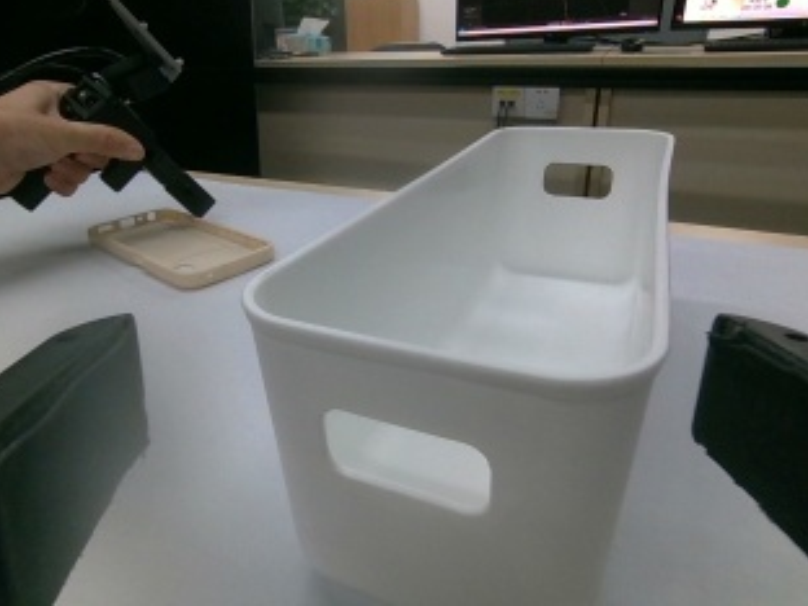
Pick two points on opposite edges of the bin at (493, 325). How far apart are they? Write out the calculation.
Physical size ≈ 8.9 cm
Edge pixels: (260, 366), (659, 366)
Size in the image = 659 - 260 = 399 px
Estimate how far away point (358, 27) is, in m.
3.812
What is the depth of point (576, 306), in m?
0.338
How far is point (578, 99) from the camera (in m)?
1.423
